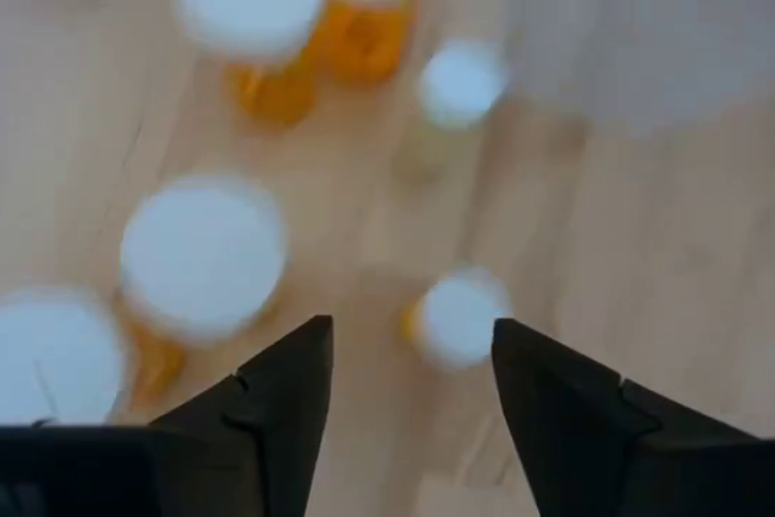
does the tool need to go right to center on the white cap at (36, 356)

no

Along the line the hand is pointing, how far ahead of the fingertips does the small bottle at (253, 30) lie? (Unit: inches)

2.4 in

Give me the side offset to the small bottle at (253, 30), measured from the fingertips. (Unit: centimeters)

4.9 cm to the left

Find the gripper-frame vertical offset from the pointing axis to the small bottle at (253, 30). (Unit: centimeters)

7.4 cm up

